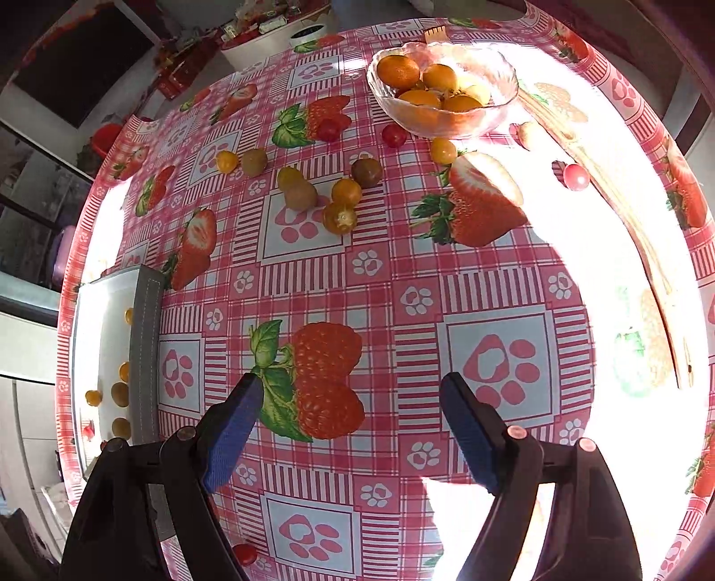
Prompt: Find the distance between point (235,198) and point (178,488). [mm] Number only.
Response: 243

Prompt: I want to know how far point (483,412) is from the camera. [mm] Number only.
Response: 79

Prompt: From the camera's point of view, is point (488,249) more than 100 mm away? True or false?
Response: True

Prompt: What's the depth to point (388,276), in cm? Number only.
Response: 17.0

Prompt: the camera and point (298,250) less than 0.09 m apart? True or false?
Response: False

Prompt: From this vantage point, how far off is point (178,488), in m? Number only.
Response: 0.047

